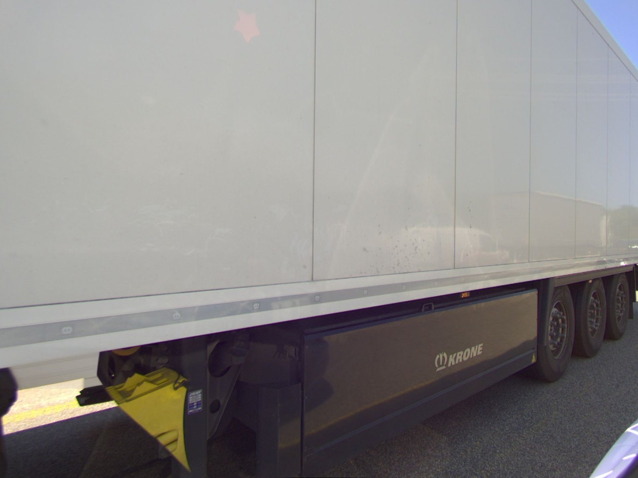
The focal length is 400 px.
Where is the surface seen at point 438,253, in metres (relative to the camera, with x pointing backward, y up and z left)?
(-2.45, -0.09, -0.75)

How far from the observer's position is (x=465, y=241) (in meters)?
2.66

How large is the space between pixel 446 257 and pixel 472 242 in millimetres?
339

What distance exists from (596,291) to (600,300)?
420mm

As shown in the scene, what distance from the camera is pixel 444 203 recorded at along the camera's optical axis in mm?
2536

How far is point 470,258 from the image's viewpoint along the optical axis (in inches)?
107

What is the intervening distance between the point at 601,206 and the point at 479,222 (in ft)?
9.52

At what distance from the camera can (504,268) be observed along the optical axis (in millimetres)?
2911

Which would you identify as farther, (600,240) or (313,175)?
(600,240)

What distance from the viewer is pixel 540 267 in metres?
3.50

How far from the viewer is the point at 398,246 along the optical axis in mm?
2206

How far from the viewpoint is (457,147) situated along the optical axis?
2.58 metres

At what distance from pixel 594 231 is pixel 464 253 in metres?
2.91

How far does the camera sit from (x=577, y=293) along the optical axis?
473 cm

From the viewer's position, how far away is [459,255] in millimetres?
2610

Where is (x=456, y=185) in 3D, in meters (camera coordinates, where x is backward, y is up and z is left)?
(-2.60, 0.34, -0.92)

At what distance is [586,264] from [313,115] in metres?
4.28

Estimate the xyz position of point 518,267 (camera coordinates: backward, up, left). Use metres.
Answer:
(-3.08, -0.21, -1.56)

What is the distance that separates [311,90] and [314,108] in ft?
0.24
